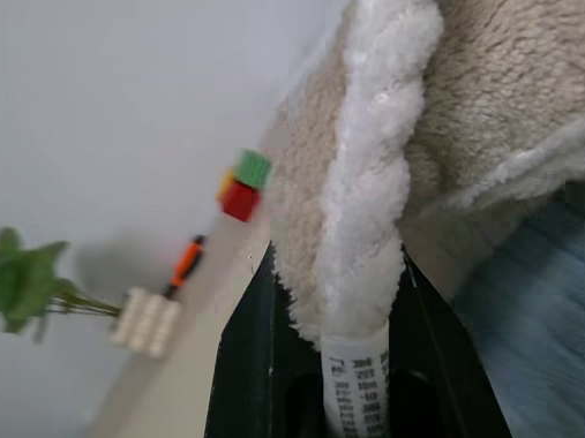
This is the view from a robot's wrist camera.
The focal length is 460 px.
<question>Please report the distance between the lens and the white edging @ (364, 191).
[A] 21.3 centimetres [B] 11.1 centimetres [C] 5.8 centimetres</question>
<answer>C</answer>
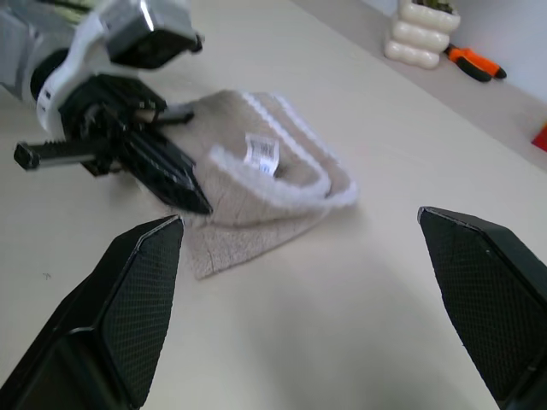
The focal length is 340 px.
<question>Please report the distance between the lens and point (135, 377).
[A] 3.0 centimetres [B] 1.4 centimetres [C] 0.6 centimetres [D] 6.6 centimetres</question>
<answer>D</answer>
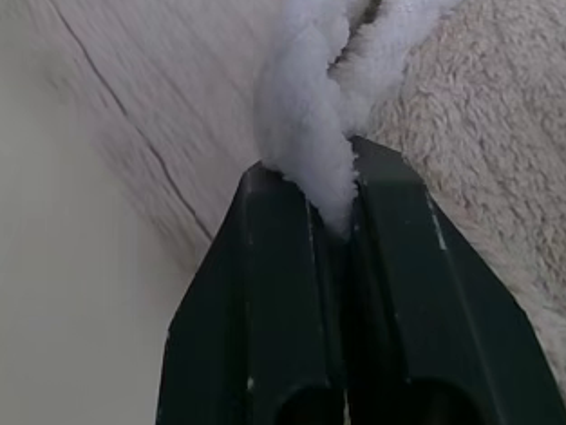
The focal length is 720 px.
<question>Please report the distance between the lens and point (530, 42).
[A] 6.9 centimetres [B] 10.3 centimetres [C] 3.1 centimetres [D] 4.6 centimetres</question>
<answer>B</answer>
